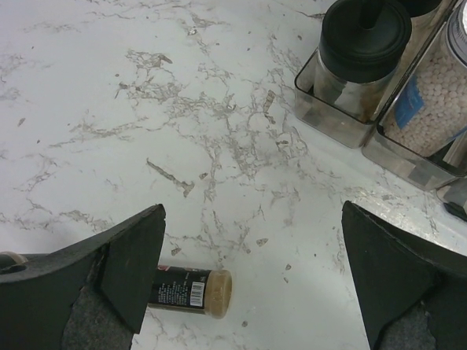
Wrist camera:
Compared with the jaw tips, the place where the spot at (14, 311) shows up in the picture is lower.
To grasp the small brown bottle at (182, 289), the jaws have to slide left.
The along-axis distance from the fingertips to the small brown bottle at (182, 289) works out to 0.3 in.
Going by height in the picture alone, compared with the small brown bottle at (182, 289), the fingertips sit higher.
